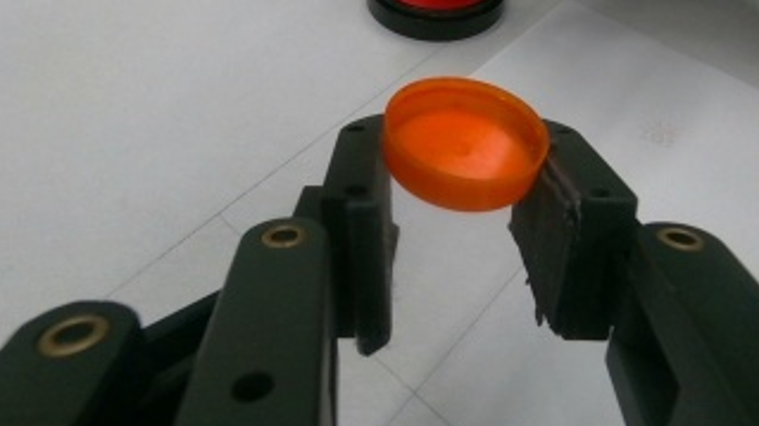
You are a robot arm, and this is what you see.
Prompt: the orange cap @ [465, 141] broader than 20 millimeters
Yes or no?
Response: yes

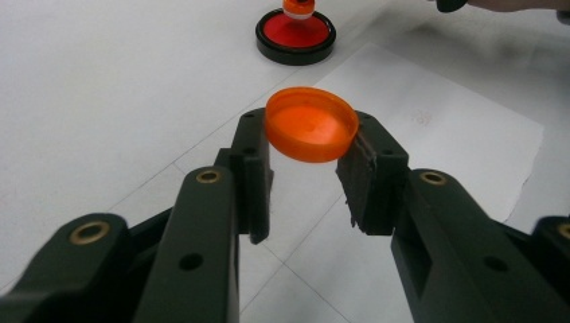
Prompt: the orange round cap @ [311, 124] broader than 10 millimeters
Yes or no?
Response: yes

